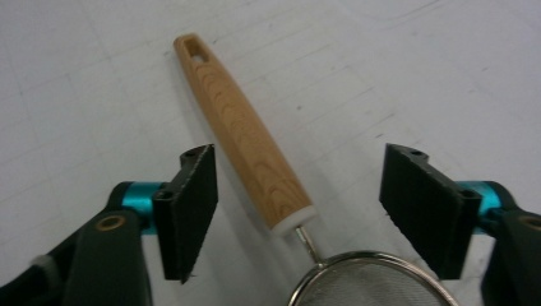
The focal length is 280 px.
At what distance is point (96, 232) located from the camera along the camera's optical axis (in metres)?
0.059

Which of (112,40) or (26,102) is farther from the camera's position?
(112,40)

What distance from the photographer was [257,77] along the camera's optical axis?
15.7 centimetres

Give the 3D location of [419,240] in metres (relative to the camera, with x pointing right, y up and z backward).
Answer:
(0.043, -0.026, -0.080)

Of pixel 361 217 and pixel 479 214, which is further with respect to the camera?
pixel 361 217

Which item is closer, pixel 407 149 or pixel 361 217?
pixel 407 149

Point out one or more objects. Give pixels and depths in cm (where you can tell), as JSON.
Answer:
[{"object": "wire mesh bowl", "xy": [375, 283]}, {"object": "handle", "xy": [243, 137], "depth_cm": 11.8}]

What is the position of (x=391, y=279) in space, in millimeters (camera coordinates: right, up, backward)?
(46, -49, -105)

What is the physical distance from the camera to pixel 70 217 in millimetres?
121

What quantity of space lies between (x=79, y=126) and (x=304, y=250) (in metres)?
0.126

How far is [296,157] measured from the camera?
5.41 inches

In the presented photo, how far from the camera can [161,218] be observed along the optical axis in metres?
0.066

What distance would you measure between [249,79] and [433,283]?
126mm

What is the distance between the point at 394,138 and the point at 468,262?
6.5 cm

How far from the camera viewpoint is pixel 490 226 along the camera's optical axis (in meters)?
0.067

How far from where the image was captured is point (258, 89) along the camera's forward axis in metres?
0.154

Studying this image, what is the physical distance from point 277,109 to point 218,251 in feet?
0.253

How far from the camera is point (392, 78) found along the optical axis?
0.527ft
